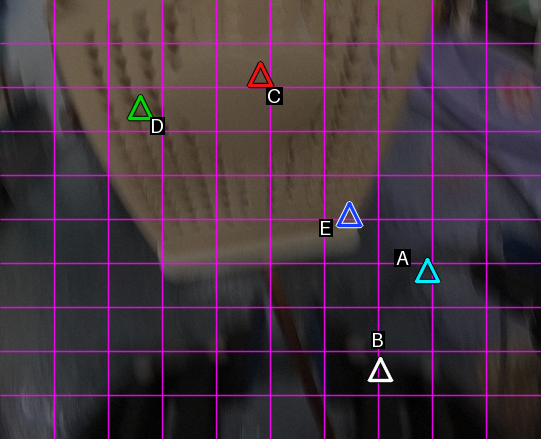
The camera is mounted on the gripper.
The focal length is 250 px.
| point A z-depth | 14.4 cm |
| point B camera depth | 6.0 cm |
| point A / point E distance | 7.5 cm |
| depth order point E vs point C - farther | point E |
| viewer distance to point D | 6.8 cm |
